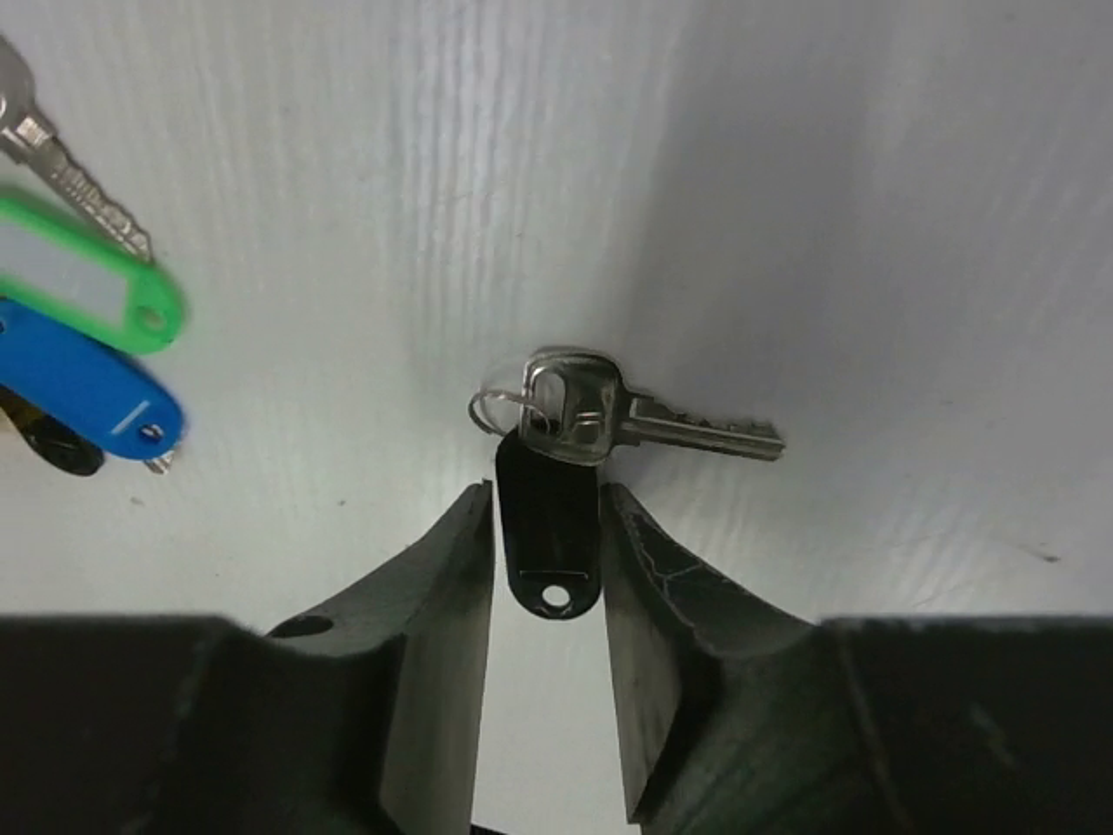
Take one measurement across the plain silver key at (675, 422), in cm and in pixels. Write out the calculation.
True span ≈ 5.1 cm
Opposite edges: (526, 398), (781, 440)
Span in the image = √((781 − 526)² + (440 − 398)²) = 258 px
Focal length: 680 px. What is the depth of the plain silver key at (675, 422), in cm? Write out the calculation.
Distance from the camera = focal length × true span / span in the image = 680 × 5.1 / 258 = 13.4 cm
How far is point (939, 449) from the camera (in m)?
0.126
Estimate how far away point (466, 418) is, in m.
0.148
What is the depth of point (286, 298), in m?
0.140
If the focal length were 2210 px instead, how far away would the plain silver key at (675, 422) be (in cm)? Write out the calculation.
Distance from the camera = focal length × true span / span in the image = 2210 × 5.1 / 258 = 43.7 cm
